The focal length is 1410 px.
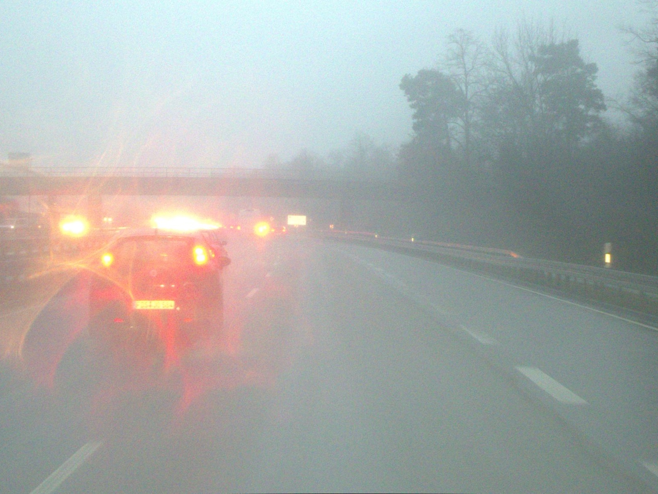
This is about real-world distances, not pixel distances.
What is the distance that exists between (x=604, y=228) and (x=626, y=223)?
0.51 metres

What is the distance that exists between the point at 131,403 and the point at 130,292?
4.16 ft

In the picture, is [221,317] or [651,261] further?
[651,261]

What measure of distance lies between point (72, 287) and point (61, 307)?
298 mm

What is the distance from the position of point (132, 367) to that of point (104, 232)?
5.17 feet

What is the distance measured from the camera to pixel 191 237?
16.5 meters

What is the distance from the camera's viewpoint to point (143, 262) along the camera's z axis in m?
16.4

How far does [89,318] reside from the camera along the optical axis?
1628 centimetres

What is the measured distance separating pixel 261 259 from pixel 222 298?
65 centimetres

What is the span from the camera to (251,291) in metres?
16.4

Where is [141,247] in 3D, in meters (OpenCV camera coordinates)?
(-2.18, 0.00, 16.37)

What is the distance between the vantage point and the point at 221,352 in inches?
641

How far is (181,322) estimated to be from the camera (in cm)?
1635

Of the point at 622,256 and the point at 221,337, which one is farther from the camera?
the point at 622,256

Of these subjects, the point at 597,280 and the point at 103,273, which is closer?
the point at 103,273

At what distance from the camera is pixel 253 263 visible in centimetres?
1638

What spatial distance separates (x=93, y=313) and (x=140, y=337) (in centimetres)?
63

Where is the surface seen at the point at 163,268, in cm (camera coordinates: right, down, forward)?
(-192, 25, 1640)

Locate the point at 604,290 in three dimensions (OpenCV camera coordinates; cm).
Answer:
(597, 92, 3052)

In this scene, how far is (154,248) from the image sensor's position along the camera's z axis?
1644cm

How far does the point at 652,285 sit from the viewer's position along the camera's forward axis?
30306mm
